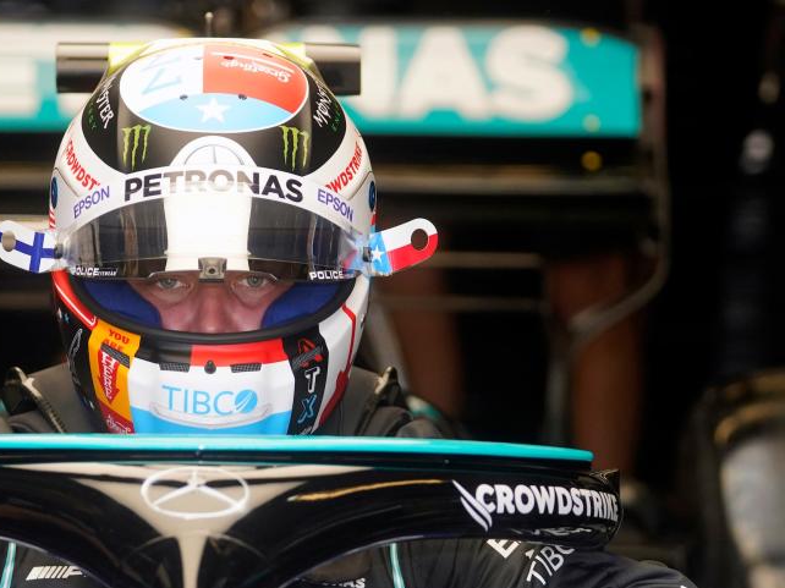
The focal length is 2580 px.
between the helmet visor near 214,241 and the teal halo strip near 206,446 which is further from camera
Return JSON. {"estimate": "helmet visor"}
the depth at the spot at 528,487 (m)? Roughly is fine. Return JSON. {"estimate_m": 1.8}
Estimate how far from the lens the racing helmet near 209,240 is. In m, please. Roughly is fine. Return JSON. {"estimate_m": 2.0}
From where this photo was taken, how far away is the spot at 251,372 (m)? Roughly is fine. Return JSON. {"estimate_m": 2.0}
Tell me the distance from the viewpoint to the spot at 209,309. In m, please. Roughly is fine. Return JSON. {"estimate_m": 2.1}
I need to know if the spot at 224,291 is closer than 1 metre to the camera. Return JSON. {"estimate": false}
